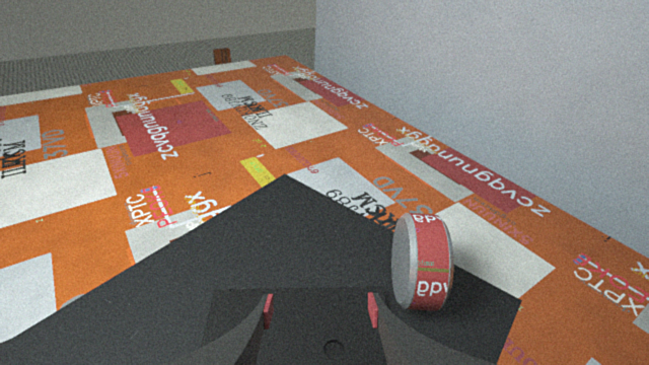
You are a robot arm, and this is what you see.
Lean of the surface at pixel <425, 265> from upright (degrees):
43°
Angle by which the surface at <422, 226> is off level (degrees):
0°
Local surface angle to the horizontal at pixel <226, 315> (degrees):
0°
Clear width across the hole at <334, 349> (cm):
1.7 cm
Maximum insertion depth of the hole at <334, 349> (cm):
0.5 cm
